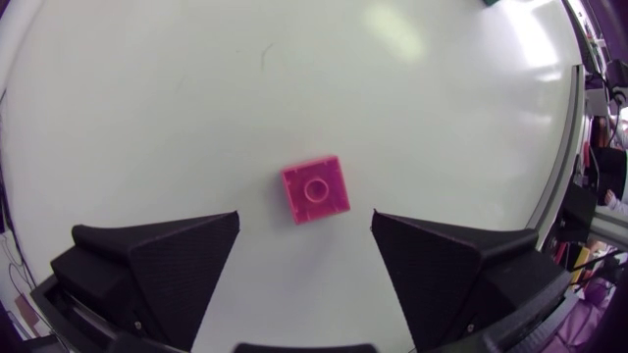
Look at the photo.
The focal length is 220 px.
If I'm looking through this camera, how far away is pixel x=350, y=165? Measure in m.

0.146 m

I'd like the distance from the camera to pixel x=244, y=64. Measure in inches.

5.4 in

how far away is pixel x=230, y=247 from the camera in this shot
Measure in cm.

10.6 cm

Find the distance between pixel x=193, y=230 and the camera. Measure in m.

0.074 m

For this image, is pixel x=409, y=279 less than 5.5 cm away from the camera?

Nope

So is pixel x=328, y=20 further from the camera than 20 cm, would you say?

Nope

